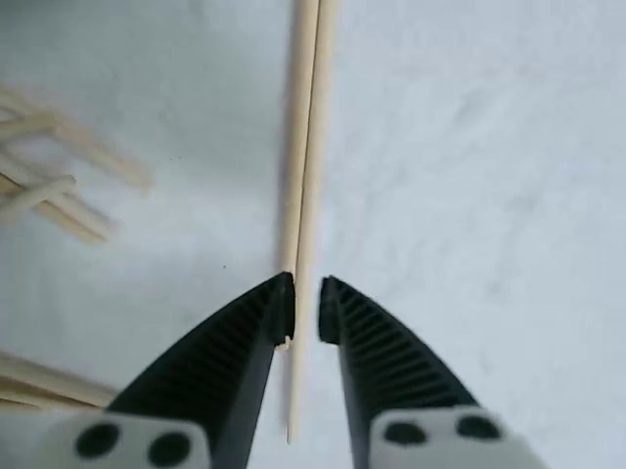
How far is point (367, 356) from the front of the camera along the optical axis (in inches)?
3.86

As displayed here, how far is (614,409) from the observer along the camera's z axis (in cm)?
19.4

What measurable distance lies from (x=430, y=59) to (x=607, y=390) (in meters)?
0.160

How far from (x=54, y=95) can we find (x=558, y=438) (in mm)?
242

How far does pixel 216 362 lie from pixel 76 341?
106 millimetres

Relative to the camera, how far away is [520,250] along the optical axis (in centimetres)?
16.4

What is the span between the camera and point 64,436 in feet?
0.238

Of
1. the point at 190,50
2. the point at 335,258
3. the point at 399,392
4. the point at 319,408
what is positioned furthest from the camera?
the point at 319,408

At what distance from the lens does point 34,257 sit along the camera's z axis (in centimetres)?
16.0

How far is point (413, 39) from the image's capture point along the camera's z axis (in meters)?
0.136

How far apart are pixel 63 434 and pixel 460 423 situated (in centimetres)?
6.6

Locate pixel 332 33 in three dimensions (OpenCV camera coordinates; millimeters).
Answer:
(7, -59, 135)

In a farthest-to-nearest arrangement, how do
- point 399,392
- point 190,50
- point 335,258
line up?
point 335,258, point 190,50, point 399,392

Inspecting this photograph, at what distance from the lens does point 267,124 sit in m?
0.145

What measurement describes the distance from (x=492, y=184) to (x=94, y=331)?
0.517 feet

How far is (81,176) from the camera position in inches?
5.88

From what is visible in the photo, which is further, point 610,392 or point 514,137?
point 610,392

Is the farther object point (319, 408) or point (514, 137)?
point (319, 408)

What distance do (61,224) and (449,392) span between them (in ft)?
0.449

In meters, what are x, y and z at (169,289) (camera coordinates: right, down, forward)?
(-0.052, 0.023, 0.166)

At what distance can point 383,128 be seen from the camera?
14.6cm

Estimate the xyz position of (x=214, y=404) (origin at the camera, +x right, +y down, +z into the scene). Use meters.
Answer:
(-0.018, 0.033, 0.085)

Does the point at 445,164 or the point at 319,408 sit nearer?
the point at 445,164
